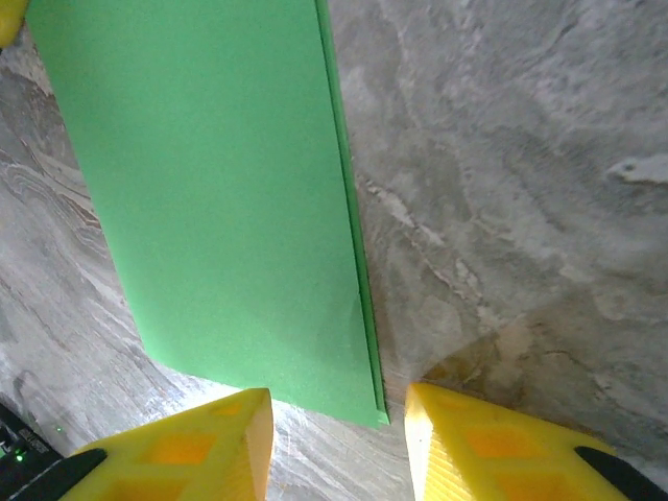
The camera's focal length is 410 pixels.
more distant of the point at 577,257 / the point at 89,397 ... The point at 89,397.
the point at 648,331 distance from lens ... 6.1 cm.
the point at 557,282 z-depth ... 6.6 cm.
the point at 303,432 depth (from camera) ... 12.5 cm.
